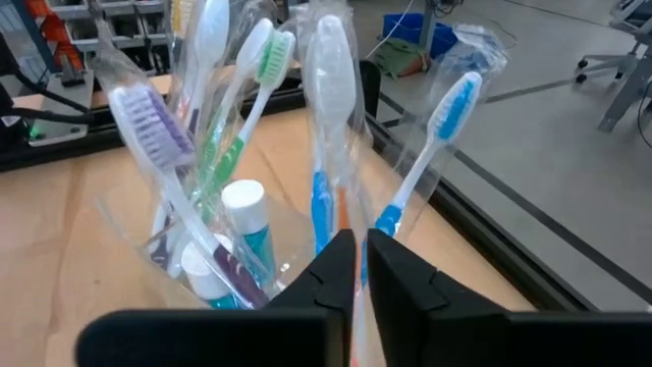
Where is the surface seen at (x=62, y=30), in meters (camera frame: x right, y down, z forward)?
(-1.508, -0.884, 1.851)

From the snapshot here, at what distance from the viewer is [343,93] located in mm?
149

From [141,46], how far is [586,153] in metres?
2.519

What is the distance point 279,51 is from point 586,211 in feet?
6.026

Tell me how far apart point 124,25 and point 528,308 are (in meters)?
2.016

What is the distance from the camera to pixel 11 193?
0.304m

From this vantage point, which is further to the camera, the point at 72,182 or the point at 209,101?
the point at 72,182

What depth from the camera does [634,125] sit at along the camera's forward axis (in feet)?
6.977

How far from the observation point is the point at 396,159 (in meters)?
0.338

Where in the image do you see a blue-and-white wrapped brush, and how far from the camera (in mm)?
(322, 204), 161 mm

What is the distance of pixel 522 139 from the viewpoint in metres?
1.978

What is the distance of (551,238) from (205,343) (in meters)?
1.696

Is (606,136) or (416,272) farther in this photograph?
(606,136)

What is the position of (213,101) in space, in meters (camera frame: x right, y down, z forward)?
(-0.061, -0.045, 0.176)

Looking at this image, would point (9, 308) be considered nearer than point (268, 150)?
Yes

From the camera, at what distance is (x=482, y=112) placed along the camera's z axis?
87.48 inches

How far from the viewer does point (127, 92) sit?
0.104m

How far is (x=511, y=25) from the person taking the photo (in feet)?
12.201
